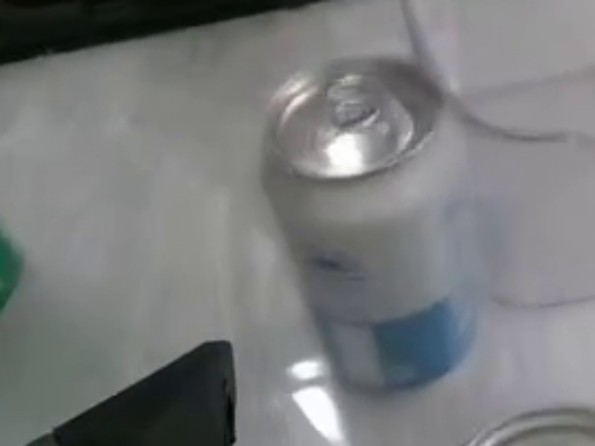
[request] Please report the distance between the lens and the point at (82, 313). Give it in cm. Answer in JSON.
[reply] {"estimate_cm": 34.6}
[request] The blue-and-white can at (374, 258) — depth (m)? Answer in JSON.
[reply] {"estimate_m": 0.218}
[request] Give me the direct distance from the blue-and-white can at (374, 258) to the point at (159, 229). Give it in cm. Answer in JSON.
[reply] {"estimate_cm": 18.1}
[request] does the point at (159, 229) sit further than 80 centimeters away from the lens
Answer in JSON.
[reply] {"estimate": false}
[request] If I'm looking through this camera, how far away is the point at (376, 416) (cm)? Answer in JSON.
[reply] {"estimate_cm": 28.1}
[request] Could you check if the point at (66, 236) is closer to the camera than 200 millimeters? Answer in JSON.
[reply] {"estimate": false}
